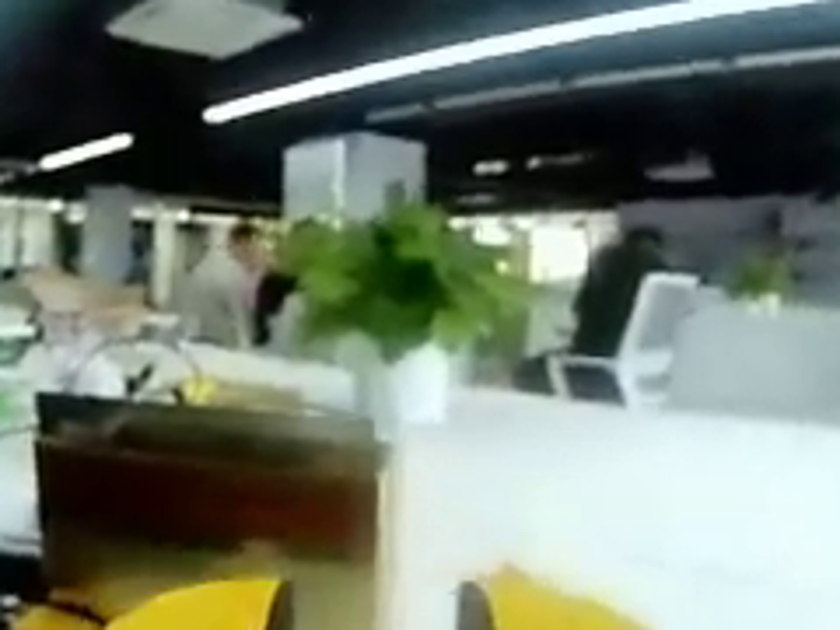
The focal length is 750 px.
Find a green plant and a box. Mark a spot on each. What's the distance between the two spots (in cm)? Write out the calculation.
Green plant: pixel (404, 281), depth: about 98.2 cm
Box: pixel (155, 491), depth: about 22.8 cm
Difference in the image plane: about 12.4 cm
Depth difference = 98.2 - 22.8 = 75.4 cm
Straight-line distance = sqrt(difference in the image plane^2 + depth difference^2) = sqrt(12.4^2 + 75.4^2) = 76.4 cm
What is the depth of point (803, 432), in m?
0.919
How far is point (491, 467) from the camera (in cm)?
81.1
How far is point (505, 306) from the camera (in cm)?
101.4
